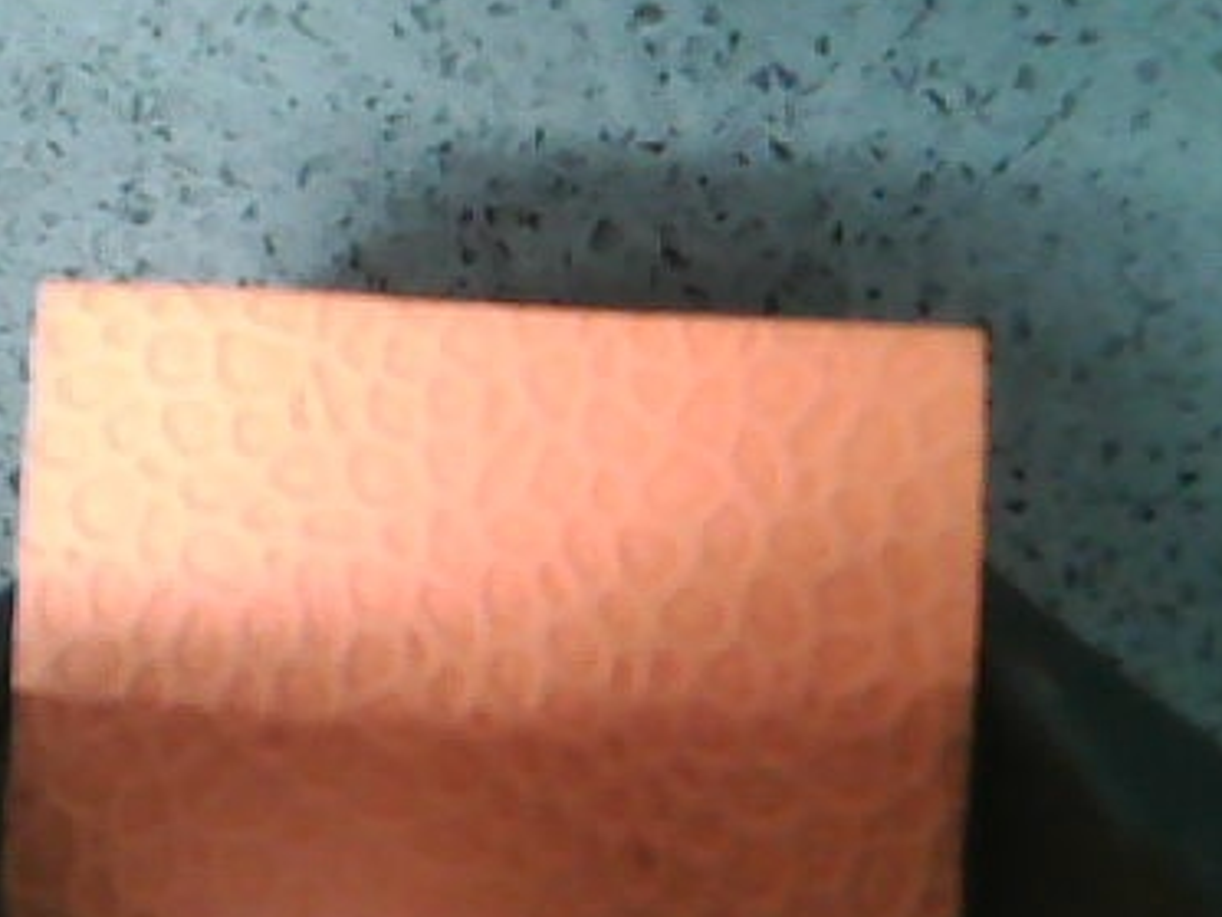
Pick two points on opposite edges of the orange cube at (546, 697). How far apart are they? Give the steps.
True size ≈ 5.4 cm
Endpoints: (14, 668), (969, 720)
Apparent size = √((969 - 14)² + (720 - 668)²) = 956 px
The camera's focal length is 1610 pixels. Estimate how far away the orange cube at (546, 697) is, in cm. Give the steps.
Distance = focal length · true size / apparent size = 1610 · 5.4 / 956 = 9.1 cm
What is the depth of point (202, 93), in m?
0.171
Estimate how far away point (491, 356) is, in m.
0.096
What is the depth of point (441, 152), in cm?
16.7
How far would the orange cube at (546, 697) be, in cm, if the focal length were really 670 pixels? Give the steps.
Distance = focal length · true size / apparent size = 670 · 5.4 / 956 = 3.8 cm
